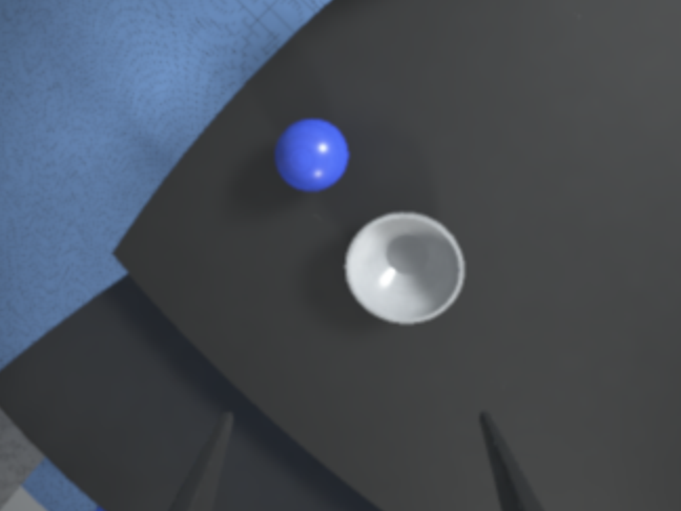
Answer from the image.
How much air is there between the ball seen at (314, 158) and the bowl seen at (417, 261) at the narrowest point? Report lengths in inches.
2.0

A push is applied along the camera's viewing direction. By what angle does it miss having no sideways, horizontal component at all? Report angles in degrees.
25

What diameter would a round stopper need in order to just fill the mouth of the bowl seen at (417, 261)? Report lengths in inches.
4.1

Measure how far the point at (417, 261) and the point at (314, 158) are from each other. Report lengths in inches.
6.2

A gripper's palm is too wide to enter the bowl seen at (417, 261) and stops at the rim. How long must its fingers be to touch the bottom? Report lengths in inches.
1.7

